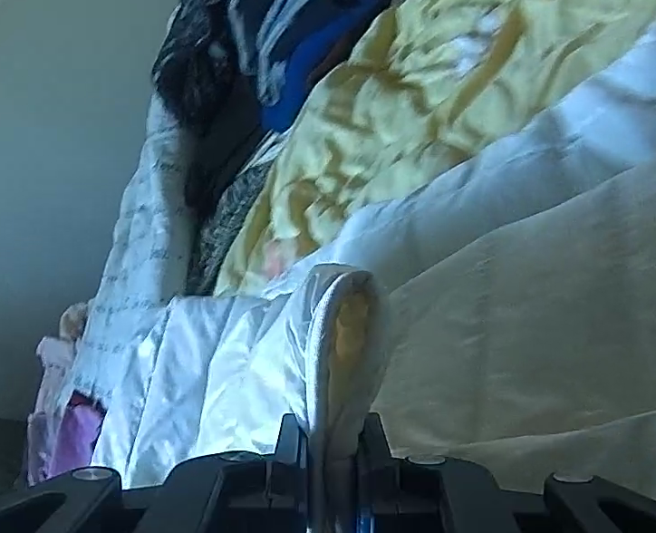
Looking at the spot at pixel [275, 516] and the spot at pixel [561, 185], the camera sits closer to the spot at pixel [275, 516].
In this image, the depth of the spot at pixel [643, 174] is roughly 19.5cm.
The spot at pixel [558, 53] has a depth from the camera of 33.0cm.
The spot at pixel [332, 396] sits 11.5cm from the camera.
